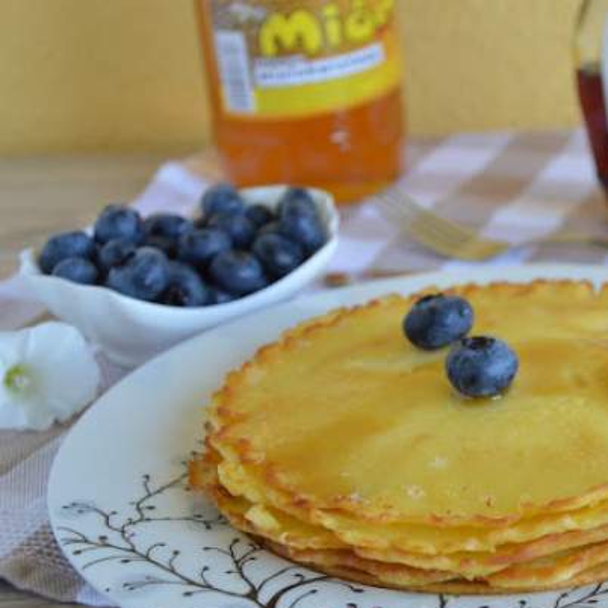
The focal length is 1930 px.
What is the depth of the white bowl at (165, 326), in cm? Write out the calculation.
Edges: (32, 295), (336, 210)
True size ~ 10.2 cm
Size in pixels = sqrt((336 - 32)**2 + (295 - 210)**2) = 316 px
Distance = focal length * true size / size in pixels = 1930 * 10.2 / 316 = 62.3 cm
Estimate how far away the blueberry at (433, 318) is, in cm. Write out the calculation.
Edges: (402, 321), (473, 321)
True size ~ 2.1 cm
Size in pixels = 473 - 402 = 71 px
Distance = focal length * true size / size in pixels = 1930 * 2.1 / 71 = 57.1 cm
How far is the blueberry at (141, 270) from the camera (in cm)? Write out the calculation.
Edges: (106, 276), (170, 276)
True size ~ 2.1 cm
Size in pixels = 170 - 106 = 64 px
Distance = focal length * true size / size in pixels = 1930 * 2.1 / 64 = 63.3 cm
